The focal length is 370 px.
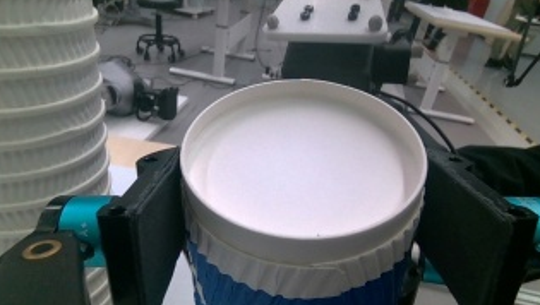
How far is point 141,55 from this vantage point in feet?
9.711

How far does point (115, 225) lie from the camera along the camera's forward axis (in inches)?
2.86

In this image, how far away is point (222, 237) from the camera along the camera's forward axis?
0.260 feet

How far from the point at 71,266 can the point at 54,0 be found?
120 millimetres

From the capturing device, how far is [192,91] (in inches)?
99.15

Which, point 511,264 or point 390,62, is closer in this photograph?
point 511,264

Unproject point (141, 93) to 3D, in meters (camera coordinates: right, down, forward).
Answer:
(-0.694, -0.318, 2.014)

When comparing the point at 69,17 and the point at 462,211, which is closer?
the point at 462,211

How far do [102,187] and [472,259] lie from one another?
17.2 centimetres

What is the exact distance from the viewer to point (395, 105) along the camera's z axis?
193mm

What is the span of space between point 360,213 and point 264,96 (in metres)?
0.045

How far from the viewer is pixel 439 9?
281.7 centimetres

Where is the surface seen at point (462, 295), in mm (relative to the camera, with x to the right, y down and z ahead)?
(44, 33, 83)

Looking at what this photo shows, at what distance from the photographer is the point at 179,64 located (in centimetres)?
293.6

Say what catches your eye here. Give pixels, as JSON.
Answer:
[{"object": "cup", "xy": [300, 221]}]

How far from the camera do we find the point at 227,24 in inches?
102.65

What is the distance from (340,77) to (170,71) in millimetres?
2723

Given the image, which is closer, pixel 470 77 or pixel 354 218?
pixel 354 218
